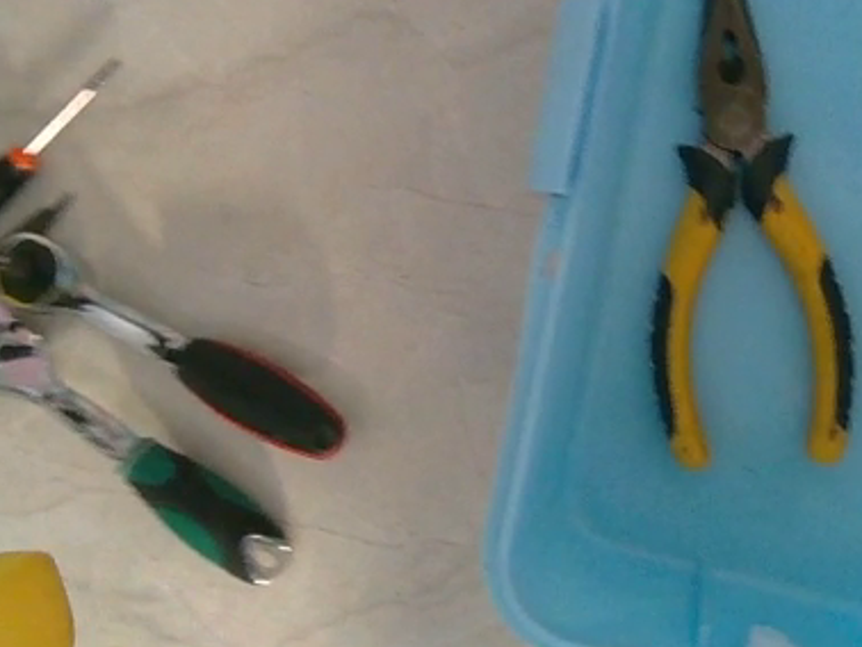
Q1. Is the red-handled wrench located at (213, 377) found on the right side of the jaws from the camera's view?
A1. no

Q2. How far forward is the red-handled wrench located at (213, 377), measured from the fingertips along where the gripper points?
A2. Around 18.5 cm to go.

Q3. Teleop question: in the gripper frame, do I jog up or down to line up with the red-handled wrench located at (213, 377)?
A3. Move the gripper down.

